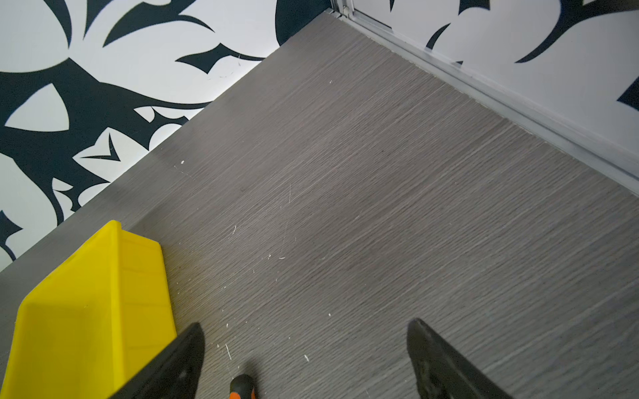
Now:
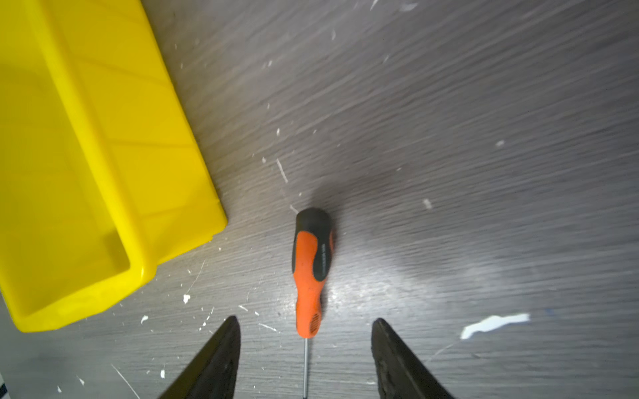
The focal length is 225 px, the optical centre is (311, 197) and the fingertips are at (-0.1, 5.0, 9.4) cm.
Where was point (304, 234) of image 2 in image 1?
[234, 394]
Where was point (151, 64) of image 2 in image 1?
[161, 295]
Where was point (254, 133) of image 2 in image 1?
[214, 328]
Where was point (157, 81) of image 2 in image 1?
[162, 305]
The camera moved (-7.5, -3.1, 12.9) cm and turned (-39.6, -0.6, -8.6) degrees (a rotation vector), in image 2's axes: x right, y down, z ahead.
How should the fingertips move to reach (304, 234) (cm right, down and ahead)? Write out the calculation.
Match in image 1: (234, 394)
Lens distortion: small
With the camera's turn undone = (234, 394) rotated by (39.6, 0.6, 8.6) degrees = (243, 194)
Disparity in x = 243 - 304 = -61 px
Pixels from centre = 243 - 311 = -68 px
Depth = (focal length * move right - pixels from centre * move ahead) / disparity = (225 * (-7.5) - (-68) * 12.9) / (-61) = (-1687.5 - (-877.2)) / (-61) = -810.3 / (-61) = 13.3 cm
Right of the camera ≈ -0.4 cm
Down from the camera ≈ 2.0 cm
From the fingertips = (right, down, depth) - fingertips = (-0.4, 2.0, 13.3) - (-0.1, 5.0, 9.4) = (-0.3, -3.0, 3.9) cm
Between the fingers? no
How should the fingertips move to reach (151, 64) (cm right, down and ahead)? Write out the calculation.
Match in image 1: (161, 295)
Lens distortion: small, but non-square pixels can throw off triangulation
Depth by eye ≈ 16.2 cm
Right of the camera ≈ -11.5 cm
Down from the camera ≈ -9.0 cm
From the fingertips = (right, down, depth) - fingertips = (-11.5, -9.0, 16.2) - (-0.1, 5.0, 9.4) = (-11.4, -14.0, 6.8) cm
Between the fingers? no
